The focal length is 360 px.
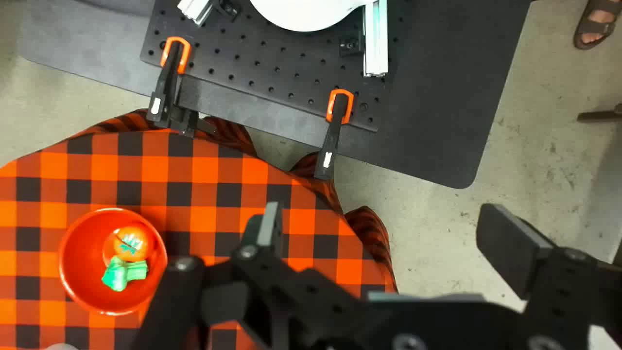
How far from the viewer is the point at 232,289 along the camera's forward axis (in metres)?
0.111

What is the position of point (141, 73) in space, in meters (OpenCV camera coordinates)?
(-0.219, -0.132, 0.458)

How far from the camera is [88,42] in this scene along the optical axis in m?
0.458

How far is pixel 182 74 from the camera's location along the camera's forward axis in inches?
17.43

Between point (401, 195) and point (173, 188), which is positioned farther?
point (401, 195)

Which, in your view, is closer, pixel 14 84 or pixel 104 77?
pixel 104 77

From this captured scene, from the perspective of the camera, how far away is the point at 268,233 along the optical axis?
0.129 metres

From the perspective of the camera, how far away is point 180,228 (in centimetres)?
58.9

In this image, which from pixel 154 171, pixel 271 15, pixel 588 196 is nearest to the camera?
pixel 271 15

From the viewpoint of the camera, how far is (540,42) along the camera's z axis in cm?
121.1

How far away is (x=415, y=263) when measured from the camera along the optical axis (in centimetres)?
126.9

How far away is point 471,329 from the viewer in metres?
0.087

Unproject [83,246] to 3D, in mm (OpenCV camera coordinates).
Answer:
(-355, 109, 554)

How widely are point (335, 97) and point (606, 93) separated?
1.280 meters

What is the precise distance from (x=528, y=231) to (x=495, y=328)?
6.0 cm

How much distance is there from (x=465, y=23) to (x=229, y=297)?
43.7 centimetres

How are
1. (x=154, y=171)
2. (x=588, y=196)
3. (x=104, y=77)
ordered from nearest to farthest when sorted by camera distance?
(x=104, y=77) → (x=154, y=171) → (x=588, y=196)

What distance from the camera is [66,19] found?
457mm

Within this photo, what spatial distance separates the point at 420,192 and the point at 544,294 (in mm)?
1203

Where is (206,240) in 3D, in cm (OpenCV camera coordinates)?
(-17.5, 10.7, 59.0)

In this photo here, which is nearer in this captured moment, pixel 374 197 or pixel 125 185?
pixel 125 185

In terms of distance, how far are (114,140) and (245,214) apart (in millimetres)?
246

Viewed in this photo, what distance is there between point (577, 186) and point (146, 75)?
4.557ft
